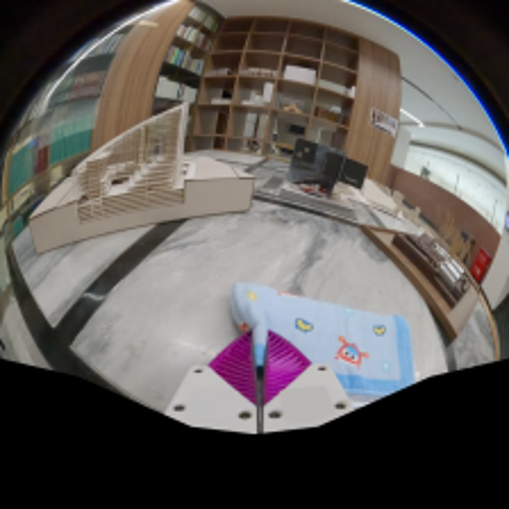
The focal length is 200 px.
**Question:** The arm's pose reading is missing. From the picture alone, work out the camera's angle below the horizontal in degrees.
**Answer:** 34

